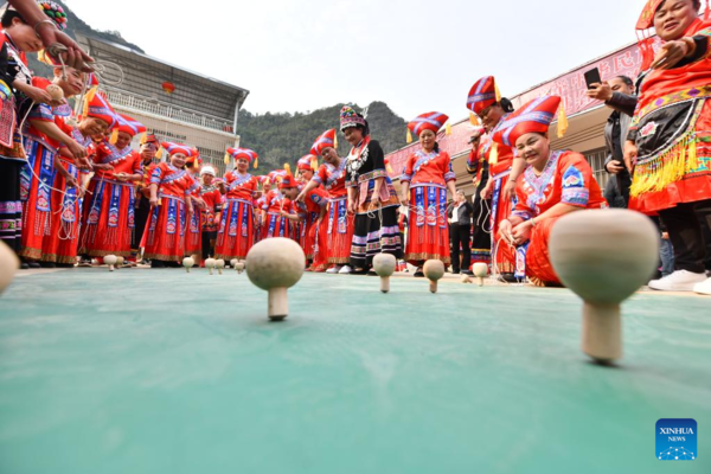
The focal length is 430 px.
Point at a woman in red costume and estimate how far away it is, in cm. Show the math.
Position in the image: (495, 161)
Edge pixels: (486, 76), (507, 273)
Size in the image = √((507 − 486)² + (273 − 76)²) = 198 px
Physical size ≈ 143.7 cm
Distance = focal length × physical size ÷ size in the image = 430 × 143.7 ÷ 198 = 312.1 cm
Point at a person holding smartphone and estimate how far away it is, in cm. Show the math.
Position in the image: (616, 126)
Edge pixels: (613, 78), (625, 206)
Size in the image = √((625 − 613)² + (206 − 78)²) = 129 px
Physical size ≈ 90.4 cm
Distance = focal length × physical size ÷ size in the image = 430 × 90.4 ÷ 129 = 301.3 cm
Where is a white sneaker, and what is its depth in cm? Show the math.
Position in the image: (678, 281)
Edge pixels: (649, 286), (705, 277)
Size in the image = √((705 − 649)² + (286 − 277)²) = 57 px
Physical size ≈ 28.9 cm
Distance = focal length × physical size ÷ size in the image = 430 × 28.9 ÷ 57 = 218.0 cm
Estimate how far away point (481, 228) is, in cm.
369.8
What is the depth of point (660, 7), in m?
2.248
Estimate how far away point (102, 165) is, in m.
3.806
